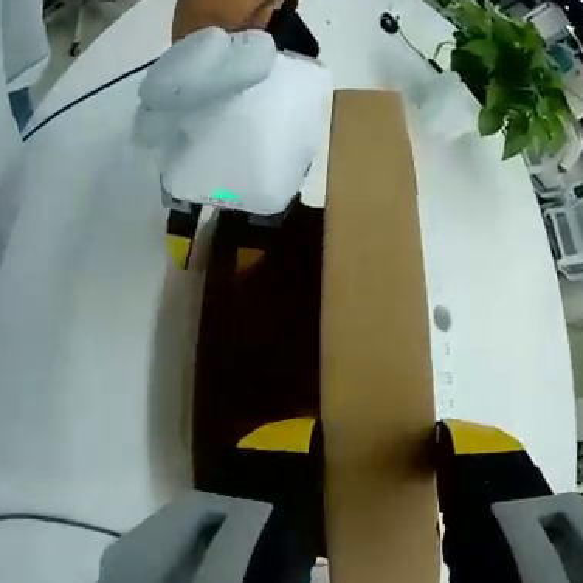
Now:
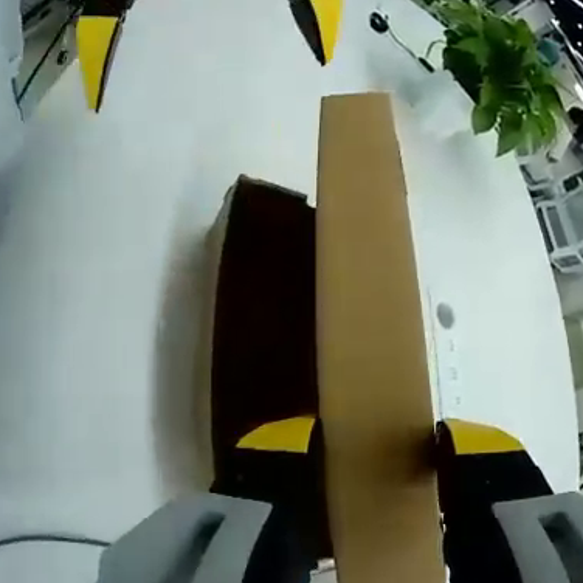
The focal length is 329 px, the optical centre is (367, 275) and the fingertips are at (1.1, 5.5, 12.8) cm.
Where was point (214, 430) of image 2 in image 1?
[195, 429]
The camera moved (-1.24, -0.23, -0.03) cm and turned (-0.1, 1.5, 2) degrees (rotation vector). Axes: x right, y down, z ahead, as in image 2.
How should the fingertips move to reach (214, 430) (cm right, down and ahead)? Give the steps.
In image 1: (195, 429)
Lens distortion: too large to triangulate
Depth ≈ 15.9 cm
Right of the camera ≈ -8.8 cm
Down from the camera ≈ 8.9 cm
Offset = (right, down, depth) - fingertips = (-8.8, 8.9, 15.9) - (1.1, 5.5, 12.8) = (-9.9, 3.4, 3.1) cm
If I closed now, would that point be between the fingertips? no
